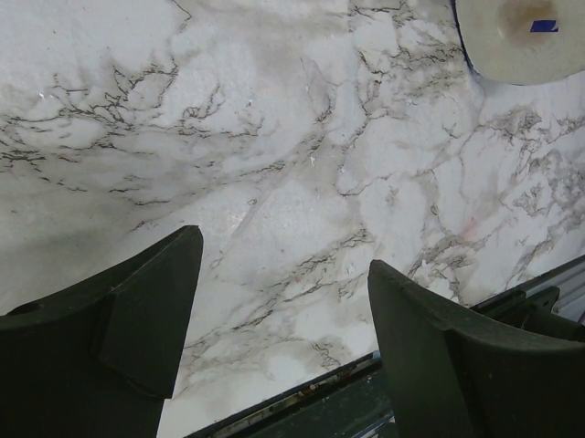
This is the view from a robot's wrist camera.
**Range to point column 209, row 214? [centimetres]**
Depth: 21.0 centimetres.

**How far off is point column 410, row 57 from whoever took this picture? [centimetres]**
It's 27.3 centimetres away.

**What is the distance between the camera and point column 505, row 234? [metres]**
About 0.416 metres from the camera.

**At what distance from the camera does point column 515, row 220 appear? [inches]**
Point column 515, row 220 sits about 16.6 inches away.

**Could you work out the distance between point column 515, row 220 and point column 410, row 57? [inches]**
Best guess: 10.2 inches.

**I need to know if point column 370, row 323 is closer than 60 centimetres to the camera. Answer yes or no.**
Yes

